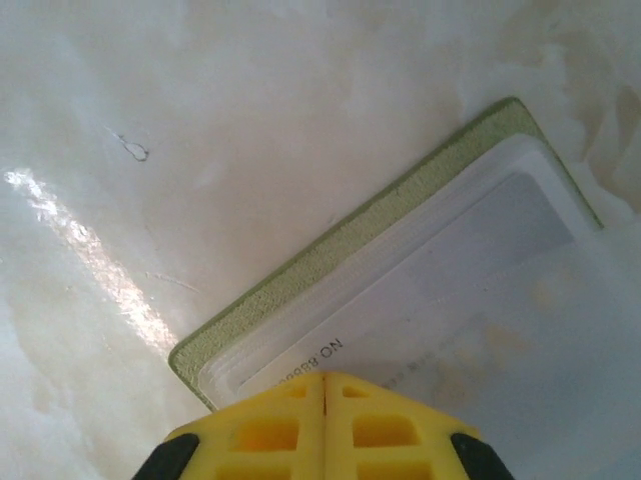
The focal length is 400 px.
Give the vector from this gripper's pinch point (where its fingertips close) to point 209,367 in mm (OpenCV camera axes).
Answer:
(-28, -5, 4)

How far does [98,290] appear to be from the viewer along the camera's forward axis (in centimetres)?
9.3

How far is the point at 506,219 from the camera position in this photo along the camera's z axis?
0.321 feet

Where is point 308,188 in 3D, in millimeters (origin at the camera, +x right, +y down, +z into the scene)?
(-3, -13, 94)

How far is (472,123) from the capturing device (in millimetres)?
95

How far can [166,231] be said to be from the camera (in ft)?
0.304

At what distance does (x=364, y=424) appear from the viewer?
0.071 metres

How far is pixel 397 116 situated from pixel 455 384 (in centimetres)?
6.8

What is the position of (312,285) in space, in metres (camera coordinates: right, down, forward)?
(-0.002, 0.010, 0.097)

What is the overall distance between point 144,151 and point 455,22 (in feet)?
0.257

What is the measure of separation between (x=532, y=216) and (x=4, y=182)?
125 mm

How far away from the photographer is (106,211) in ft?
0.298

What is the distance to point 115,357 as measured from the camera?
9.6cm

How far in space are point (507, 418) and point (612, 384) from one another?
0.029 metres

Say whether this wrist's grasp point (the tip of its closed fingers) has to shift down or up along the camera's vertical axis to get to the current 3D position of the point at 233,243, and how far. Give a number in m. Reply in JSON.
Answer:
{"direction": "up", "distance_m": 0.036}

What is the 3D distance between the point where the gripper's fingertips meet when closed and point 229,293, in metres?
0.033

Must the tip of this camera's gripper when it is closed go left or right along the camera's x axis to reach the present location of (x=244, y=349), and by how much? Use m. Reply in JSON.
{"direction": "left", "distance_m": 0.020}

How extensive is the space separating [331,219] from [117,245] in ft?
0.166

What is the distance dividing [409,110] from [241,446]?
80mm

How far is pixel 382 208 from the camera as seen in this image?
0.097 m

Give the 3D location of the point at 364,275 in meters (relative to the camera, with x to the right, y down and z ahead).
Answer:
(0.011, 0.008, 0.099)

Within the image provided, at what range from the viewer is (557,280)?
0.100 metres
